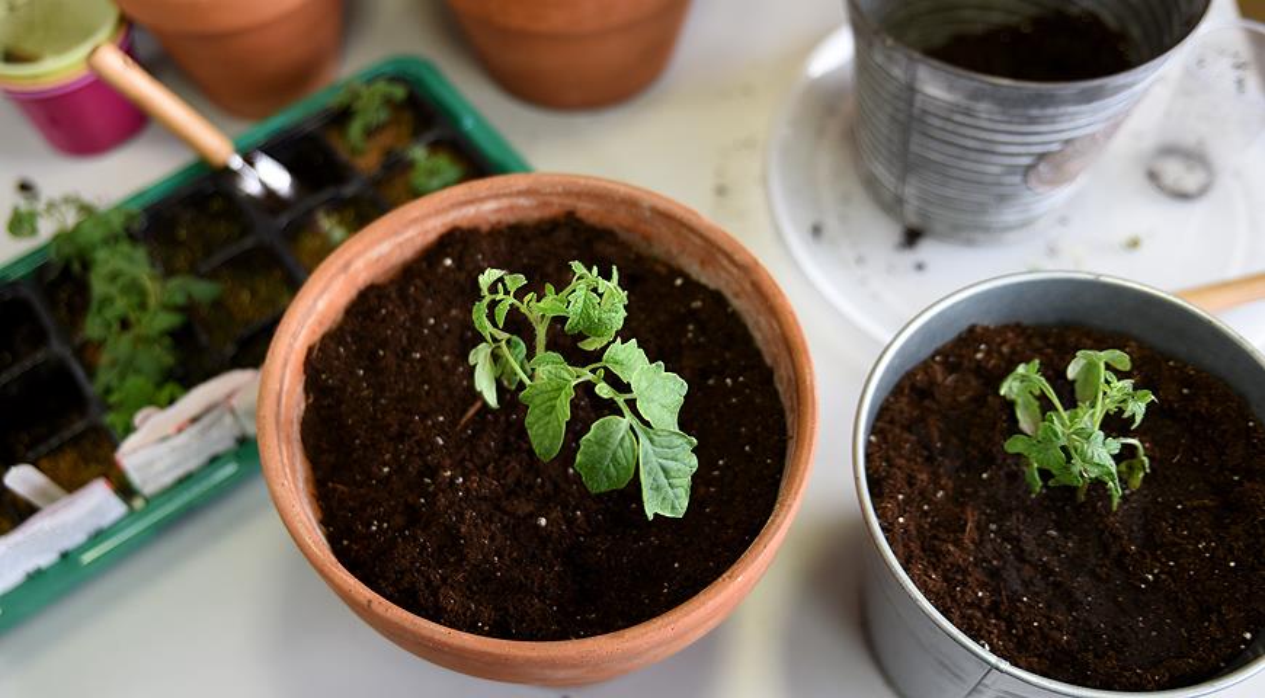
Question: Quick check: width of the terracotta pot near [499, 210]? No need to be exact.
Answer: 20 cm

Question: how far away is the wooden handle tool near [162, 103] from the terracotta pot rim near [490, 644]
No need to be exact.
Answer: 29 cm

Question: Planning a pinch grasp on the terracotta pot rim near [490, 644]: how wide is it? No need to be exact.
Answer: 19 cm

Question: Can you tell how far the terracotta pot rim near [490, 644] is from the camera? No need to be exact.
Answer: 50 cm

